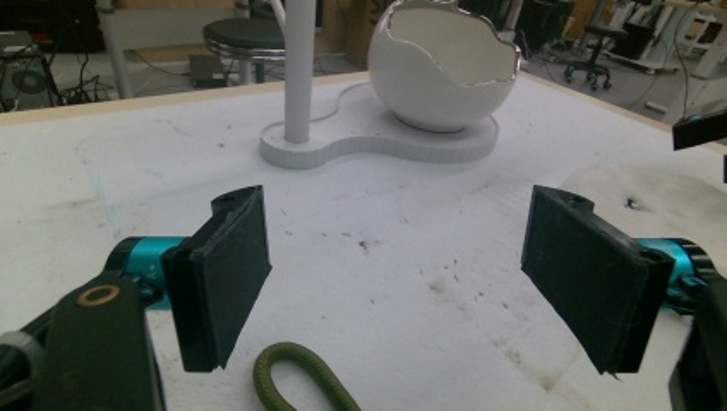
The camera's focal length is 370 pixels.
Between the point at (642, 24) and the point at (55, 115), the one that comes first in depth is the point at (55, 115).
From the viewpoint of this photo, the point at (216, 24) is 107.8 cm away.
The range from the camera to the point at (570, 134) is 43.7 cm.
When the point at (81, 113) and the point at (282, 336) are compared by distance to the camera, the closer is the point at (282, 336).
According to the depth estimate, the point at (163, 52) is 211.7 cm from the camera.
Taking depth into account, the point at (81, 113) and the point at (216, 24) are 90.6 cm apart.
